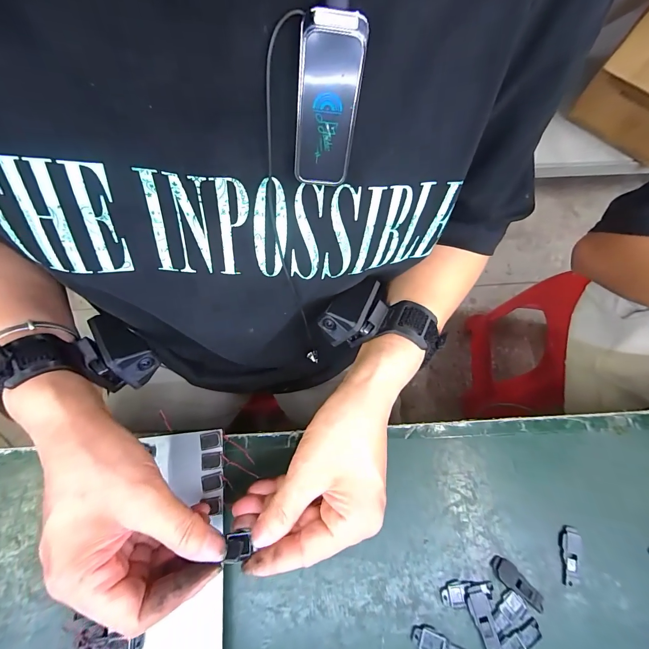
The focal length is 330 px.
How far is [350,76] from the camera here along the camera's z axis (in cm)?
13.7

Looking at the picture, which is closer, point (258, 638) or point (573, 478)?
point (258, 638)

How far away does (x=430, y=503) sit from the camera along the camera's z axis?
27.5 centimetres

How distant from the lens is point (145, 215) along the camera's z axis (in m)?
0.179

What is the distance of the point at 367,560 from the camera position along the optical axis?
0.260m

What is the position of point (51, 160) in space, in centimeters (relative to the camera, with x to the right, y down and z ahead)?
(-12.8, -7.7, 15.3)

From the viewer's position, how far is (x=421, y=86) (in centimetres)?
15.5

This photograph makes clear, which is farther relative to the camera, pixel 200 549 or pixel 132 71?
pixel 200 549

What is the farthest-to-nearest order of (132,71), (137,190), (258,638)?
(258,638) > (137,190) > (132,71)

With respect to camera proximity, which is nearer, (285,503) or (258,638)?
(285,503)

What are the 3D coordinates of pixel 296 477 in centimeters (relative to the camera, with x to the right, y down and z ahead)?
(-1.7, 9.5, 20.2)

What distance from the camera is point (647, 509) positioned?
273 millimetres

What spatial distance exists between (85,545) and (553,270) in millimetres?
1372

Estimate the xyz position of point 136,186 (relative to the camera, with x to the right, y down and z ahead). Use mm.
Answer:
(-97, -71, 168)

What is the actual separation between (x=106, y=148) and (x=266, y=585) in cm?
30.8

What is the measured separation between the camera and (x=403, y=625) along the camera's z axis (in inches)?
9.68

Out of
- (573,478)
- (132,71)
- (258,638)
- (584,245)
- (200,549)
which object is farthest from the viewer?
(584,245)

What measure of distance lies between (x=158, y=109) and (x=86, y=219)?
7.1 cm

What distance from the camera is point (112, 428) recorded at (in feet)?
0.646

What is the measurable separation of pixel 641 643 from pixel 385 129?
1.319 feet

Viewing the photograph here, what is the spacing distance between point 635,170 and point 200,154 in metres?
1.413

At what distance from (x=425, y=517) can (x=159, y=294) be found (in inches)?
10.61

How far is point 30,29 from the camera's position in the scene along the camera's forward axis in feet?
0.392
